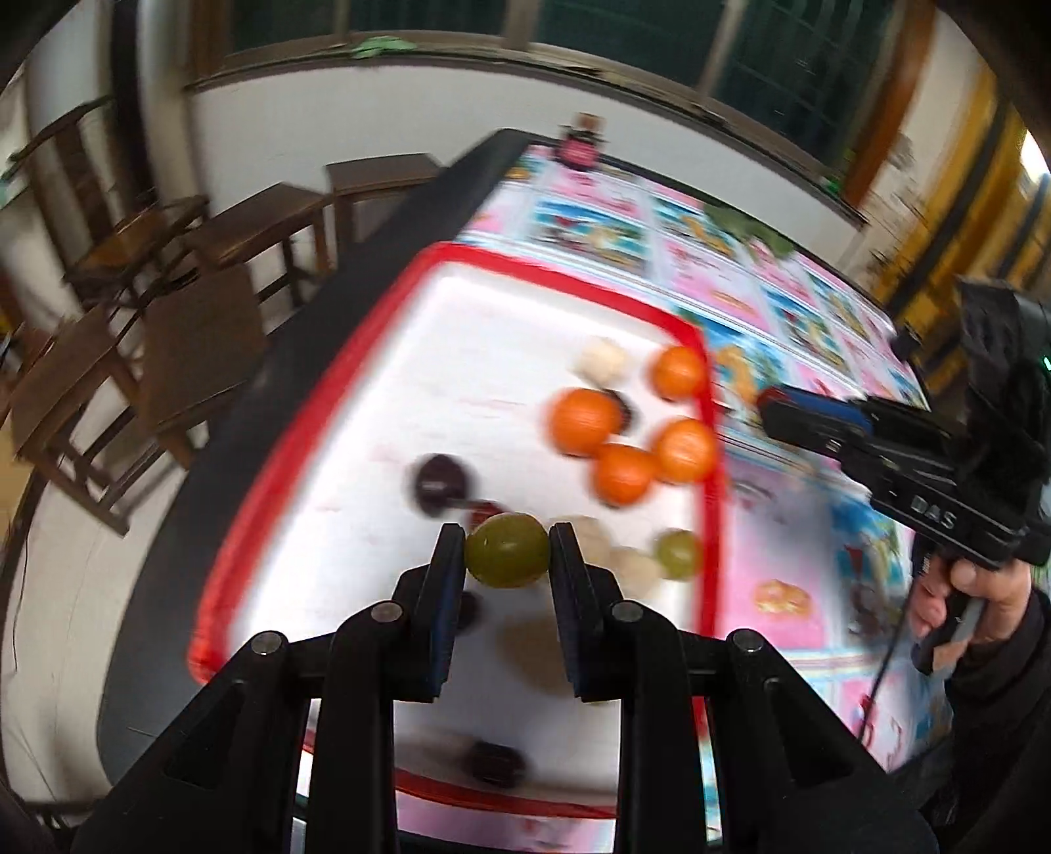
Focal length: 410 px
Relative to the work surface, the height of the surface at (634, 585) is 2.6 centimeters.
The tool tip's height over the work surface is 5.2 centimeters.
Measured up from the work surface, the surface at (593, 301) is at 1.6 centimeters.
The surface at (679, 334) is 1.8 centimeters above the work surface.
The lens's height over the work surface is 17.7 centimeters.
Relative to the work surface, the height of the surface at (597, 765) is 0.0 centimeters.
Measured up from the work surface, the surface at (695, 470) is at 2.4 centimeters.
